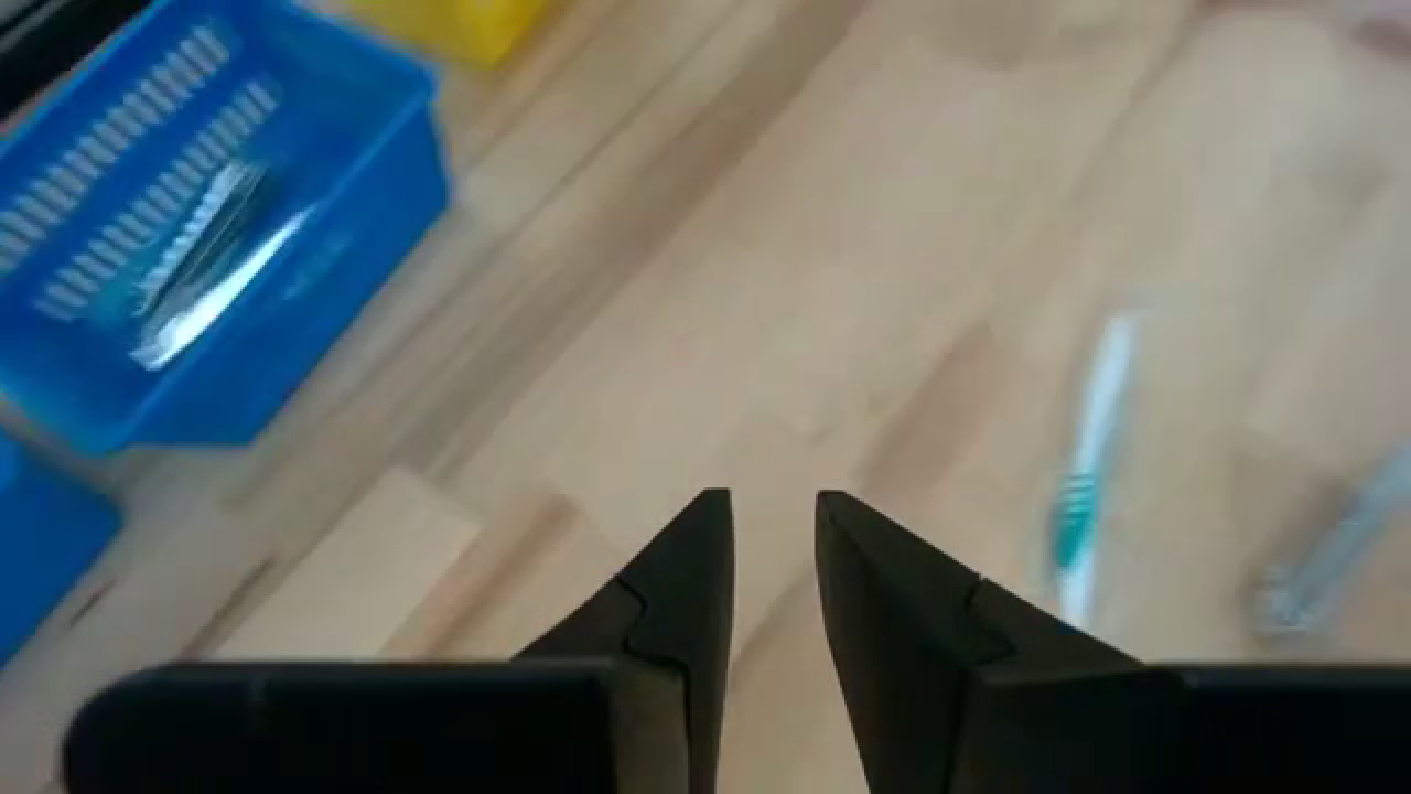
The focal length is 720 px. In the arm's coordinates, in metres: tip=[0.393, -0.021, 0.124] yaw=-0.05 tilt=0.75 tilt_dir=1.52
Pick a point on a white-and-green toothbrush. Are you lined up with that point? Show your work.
White-and-green toothbrush: pixel (1085, 477)
Spot straight below the gripper: (746, 620)
Offset right in the picture ≈ 0.111 m
Offset up in the picture ≈ 0.044 m
Picture right, in the arm's axes = (cos(yaw), sin(yaw)) = (cos(-0.05), sin(-0.05)) = (0.999, -0.050)
Picture up, in the arm's axes = (-sin(yaw), cos(yaw)) = (0.050, 0.999)
Move = offset right × picture right + offset up × picture up = 0.111 × (0.999, -0.050) + 0.044 × (0.050, 0.999) = (0.113, 0.038) m
Goal = tip + move = (0.393, -0.021) + (0.113, 0.038) = (0.506, 0.017) m
Distance to move = √(0.113² + 0.038²) = 0.119 m
Lined up (within 0.02 m)? 0.119 ≥ 0.02, so no
